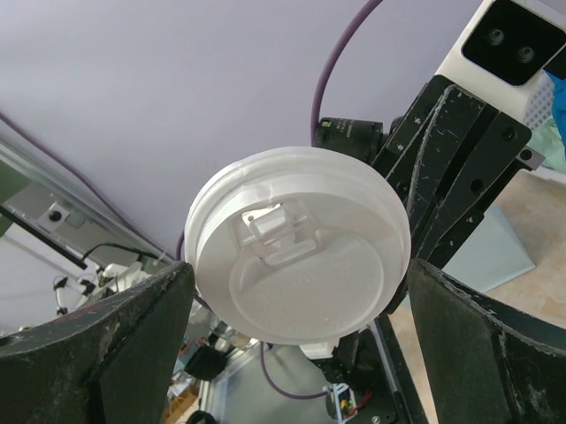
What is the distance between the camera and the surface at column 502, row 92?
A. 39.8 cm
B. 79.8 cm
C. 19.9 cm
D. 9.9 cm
C
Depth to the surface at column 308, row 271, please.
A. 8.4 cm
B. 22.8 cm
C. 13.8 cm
C
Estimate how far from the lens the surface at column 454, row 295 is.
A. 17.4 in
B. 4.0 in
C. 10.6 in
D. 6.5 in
B
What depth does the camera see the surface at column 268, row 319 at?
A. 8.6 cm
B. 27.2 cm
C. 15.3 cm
C
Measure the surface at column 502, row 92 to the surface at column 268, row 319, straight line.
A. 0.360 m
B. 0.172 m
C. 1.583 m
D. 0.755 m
B
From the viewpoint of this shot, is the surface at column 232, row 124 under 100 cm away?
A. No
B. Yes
B
